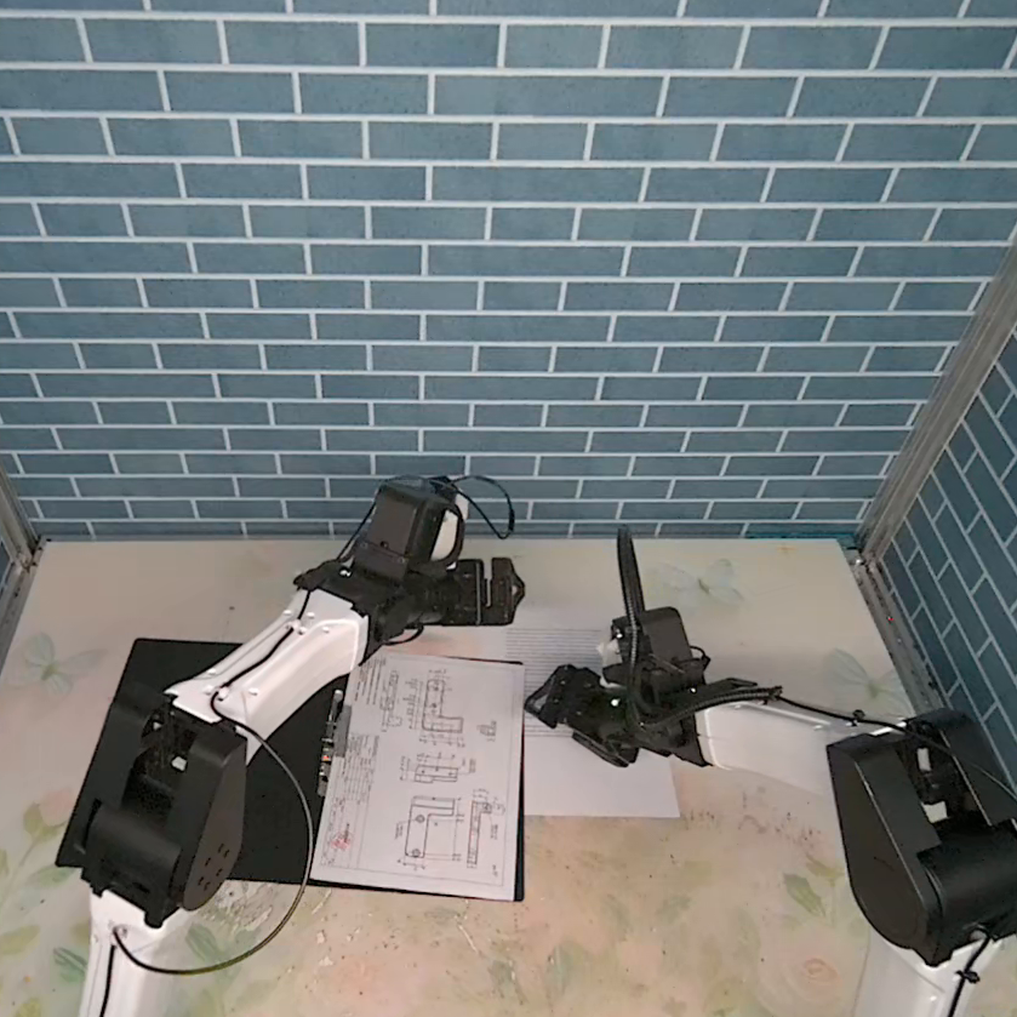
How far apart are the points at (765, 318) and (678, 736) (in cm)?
54.5
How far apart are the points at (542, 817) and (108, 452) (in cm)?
72.5
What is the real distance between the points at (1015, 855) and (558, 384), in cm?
72.4
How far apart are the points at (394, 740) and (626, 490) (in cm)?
48.1
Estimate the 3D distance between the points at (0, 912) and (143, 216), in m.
0.73
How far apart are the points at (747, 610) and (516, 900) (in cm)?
51.5
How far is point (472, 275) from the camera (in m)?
0.98
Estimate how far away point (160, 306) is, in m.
1.00
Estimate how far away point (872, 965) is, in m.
0.59
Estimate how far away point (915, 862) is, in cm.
52.4
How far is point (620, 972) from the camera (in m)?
0.87
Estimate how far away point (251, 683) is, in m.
0.61
